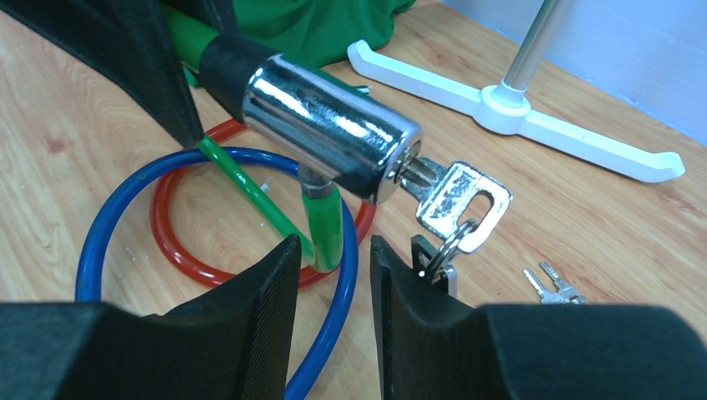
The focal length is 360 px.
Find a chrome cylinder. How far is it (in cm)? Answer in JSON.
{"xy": [349, 137], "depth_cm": 7.7}
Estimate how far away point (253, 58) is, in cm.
8.5
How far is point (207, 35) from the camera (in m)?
0.093
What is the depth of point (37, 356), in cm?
3.1
